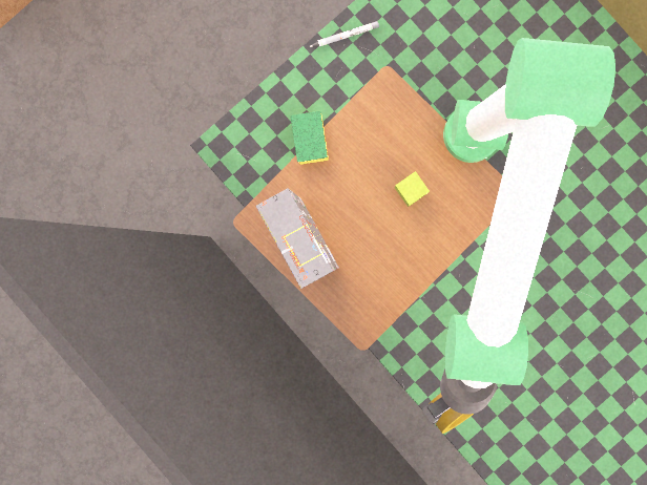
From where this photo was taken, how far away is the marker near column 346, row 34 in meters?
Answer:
1.197m.
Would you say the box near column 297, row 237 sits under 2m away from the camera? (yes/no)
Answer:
Yes.
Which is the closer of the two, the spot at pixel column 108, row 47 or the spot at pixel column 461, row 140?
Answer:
The spot at pixel column 461, row 140.
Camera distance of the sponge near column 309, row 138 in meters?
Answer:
1.174m.
